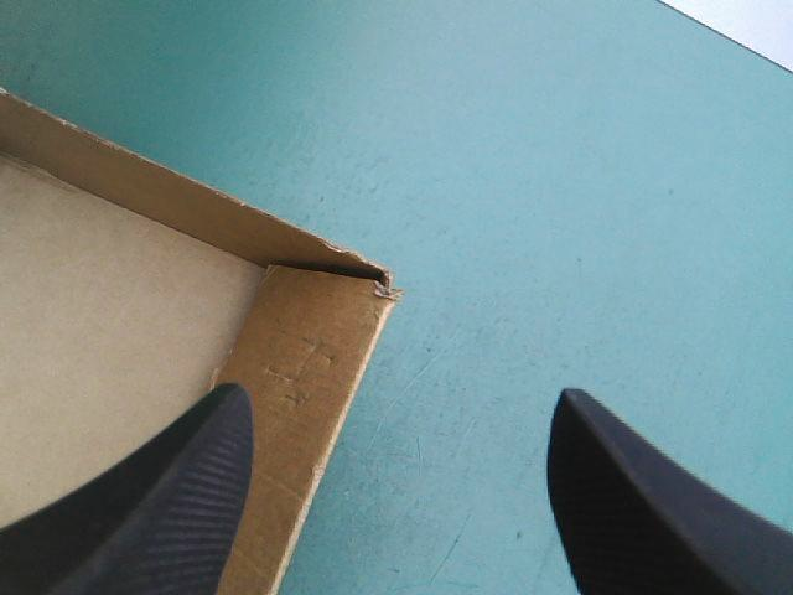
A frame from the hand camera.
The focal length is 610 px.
Ignoring sideways offset, the box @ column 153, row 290 is ahead of the fingertips along the tool axis by 20.7 centimetres.
The lateral move that lines the hand up with the box is 13.4 centimetres left.
